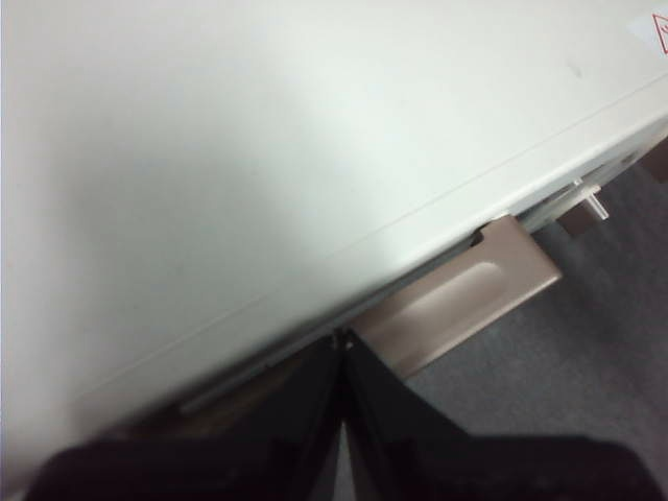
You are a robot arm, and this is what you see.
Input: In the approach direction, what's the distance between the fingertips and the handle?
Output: 24 mm
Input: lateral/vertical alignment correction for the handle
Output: 35 mm right and 4 mm up
